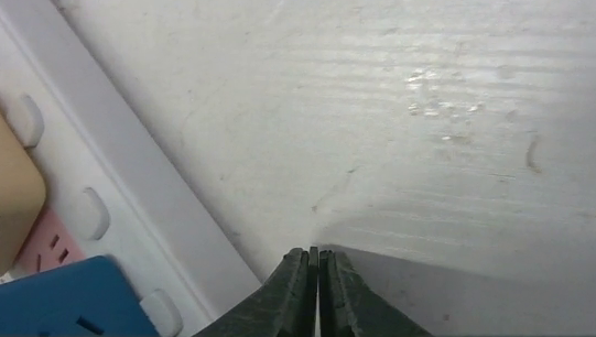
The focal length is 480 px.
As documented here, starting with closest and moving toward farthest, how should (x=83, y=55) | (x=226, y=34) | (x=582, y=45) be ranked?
(x=582, y=45) < (x=226, y=34) < (x=83, y=55)

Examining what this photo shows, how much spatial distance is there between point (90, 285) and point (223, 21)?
0.095m

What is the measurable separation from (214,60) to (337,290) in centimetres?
9.5

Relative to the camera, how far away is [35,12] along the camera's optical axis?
0.610 feet

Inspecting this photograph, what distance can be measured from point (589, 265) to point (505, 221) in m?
0.023

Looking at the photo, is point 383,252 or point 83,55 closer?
point 383,252

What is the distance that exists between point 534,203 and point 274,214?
0.080 meters

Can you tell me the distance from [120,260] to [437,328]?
103 mm

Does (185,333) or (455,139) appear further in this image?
(185,333)

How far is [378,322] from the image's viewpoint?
0.085m

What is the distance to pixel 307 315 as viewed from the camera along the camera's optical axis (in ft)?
0.379

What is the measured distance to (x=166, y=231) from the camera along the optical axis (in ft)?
0.499

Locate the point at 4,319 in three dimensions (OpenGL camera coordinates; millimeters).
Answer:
(-80, -42, -132)

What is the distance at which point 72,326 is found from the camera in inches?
5.52

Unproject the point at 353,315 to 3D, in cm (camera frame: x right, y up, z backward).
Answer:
(1.1, -2.8, -8.9)

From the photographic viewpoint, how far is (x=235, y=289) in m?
0.151

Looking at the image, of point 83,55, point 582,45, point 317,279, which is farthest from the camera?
point 83,55

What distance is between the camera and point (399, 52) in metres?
0.133

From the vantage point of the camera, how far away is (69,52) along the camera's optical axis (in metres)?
0.183

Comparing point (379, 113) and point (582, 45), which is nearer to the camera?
point (582, 45)

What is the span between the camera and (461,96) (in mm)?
125

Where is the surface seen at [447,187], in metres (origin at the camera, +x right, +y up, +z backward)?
(0.041, -0.005, -0.129)
